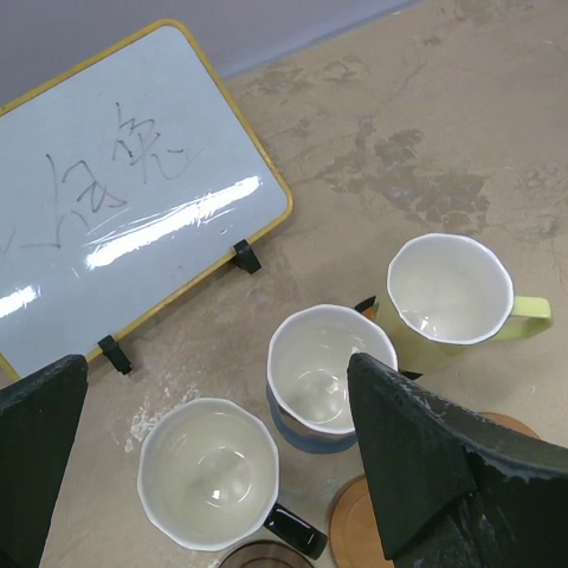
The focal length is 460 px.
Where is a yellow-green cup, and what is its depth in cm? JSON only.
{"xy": [450, 301], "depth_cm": 34.8}
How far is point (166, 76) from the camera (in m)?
0.411
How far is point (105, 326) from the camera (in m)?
0.399
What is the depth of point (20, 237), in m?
0.381
